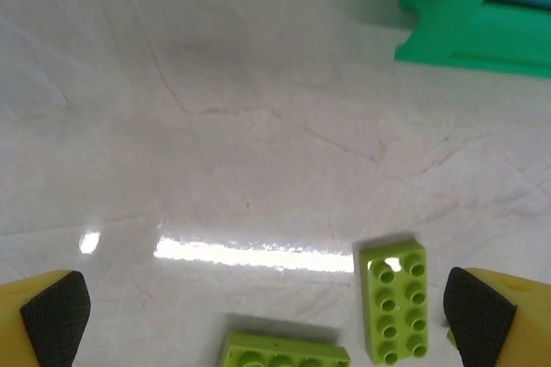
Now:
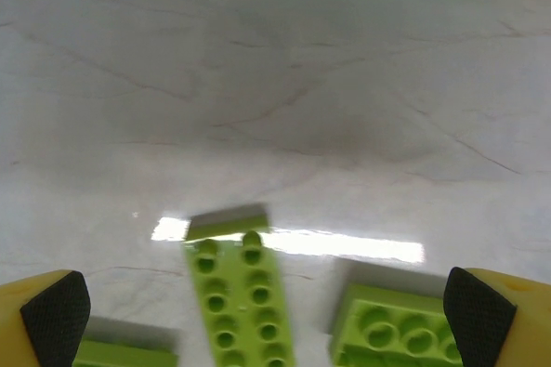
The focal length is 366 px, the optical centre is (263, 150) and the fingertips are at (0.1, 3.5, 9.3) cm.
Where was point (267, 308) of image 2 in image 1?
[416, 308]
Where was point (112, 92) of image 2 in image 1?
[326, 154]
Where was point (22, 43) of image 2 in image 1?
[271, 119]
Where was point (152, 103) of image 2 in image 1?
[351, 162]
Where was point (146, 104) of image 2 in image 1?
[347, 163]
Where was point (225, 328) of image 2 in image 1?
[391, 323]
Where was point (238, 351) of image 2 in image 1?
[392, 342]
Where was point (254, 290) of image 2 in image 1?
[414, 294]
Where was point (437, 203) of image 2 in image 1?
[523, 231]
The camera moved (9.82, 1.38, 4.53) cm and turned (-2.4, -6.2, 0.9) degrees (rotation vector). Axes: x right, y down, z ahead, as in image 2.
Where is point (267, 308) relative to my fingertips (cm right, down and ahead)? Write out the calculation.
In image 1: (416, 308)
Lens distortion: small
Corrected for the turn = (416, 308) rotated by (2.4, 6.2, -0.9) degrees = (464, 295)
Parallax in x = 464 - 267 = 197 px
Pixels from centre = 464 - 263 = 201 px
Depth = (focal length * move right - pixels from centre * move ahead) / parallax = (366 * 9.82 - 201 * 4.53) / 197 = (3594.12 - 910.53) / 197 = 2683.59 / 197 = 13.6 cm
Right of the camera = (x - centre x) * depth / focal length = (267 - 263) * 13.6 / 366 = 0.1 cm
Down from the camera = (y - centre y) * depth / focal length = (308 - 150) * 13.6 / 366 = 5.9 cm
From the fingertips = (right, down, depth) - fingertips = (0.1, 5.9, 13.6) - (0.1, 3.5, 9.3) = (0.0, 2.4, 4.3) cm
Between the fingers? no
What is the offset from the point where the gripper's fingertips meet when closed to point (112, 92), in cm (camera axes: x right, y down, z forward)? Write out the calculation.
In image 1: (326, 154)
Lens distortion: small
Corrected for the turn = (326, 154) rotated by (2.4, 6.2, -0.9) degrees = (368, 137)
Parallax in x = 368 - 112 = 256 px
Pixels from centre = 368 - 263 = 105 px
Depth = (focal length * move right - pixels from centre * move ahead) / parallax = (366 * 9.82 - 105 * 4.53) / 256 = (3594.12 - 475.65) / 256 = 3118.47 / 256 = 12.2 cm
Right of the camera = (x - centre x) * depth / focal length = (112 - 263) * 12.2 / 366 = -5.0 cm
Down from the camera = (y - centre y) * depth / focal length = (92 - 150) * 12.2 / 366 = -1.9 cm
From the fingertips = (right, down, depth) - fingertips = (-5.0, -1.9, 12.2) - (0.1, 3.5, 9.3) = (-5.1, -5.4, 2.9) cm
Between the fingers? no
